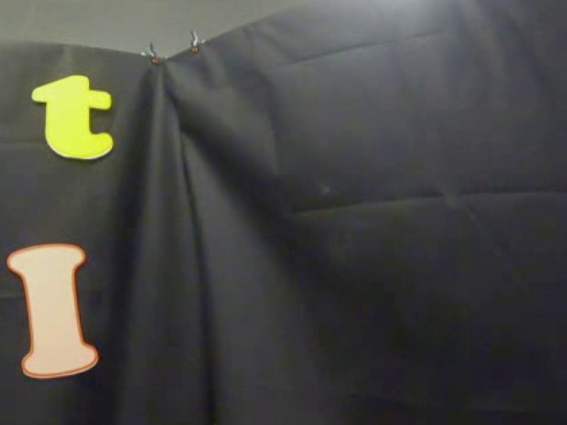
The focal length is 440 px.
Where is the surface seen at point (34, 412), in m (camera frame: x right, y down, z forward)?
(-0.421, 0.397, 0.579)

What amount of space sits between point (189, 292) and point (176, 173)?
0.950 ft

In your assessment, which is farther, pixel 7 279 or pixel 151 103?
pixel 151 103

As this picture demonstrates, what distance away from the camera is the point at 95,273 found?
0.745 metres

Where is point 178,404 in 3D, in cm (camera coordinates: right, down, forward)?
(-18.1, 41.0, 72.3)

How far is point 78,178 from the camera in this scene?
79.2 cm

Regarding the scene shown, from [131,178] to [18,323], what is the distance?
0.419 metres

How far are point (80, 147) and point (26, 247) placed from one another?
0.275 m

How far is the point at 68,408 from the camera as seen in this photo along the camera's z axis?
62.8cm

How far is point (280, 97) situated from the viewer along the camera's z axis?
0.852 m

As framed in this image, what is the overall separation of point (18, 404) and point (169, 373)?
0.978 feet

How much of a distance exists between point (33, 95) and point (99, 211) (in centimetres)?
32.6

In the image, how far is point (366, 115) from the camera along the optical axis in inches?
30.06

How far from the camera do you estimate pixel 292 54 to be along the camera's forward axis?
863mm

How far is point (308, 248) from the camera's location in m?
0.754

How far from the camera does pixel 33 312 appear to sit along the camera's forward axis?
0.635 metres

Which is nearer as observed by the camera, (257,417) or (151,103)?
(257,417)

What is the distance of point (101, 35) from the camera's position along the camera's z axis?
1003 millimetres

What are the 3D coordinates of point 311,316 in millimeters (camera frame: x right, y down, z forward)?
(52, 192, 718)

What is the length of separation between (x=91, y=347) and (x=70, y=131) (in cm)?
51.1

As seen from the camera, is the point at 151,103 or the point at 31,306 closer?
the point at 31,306
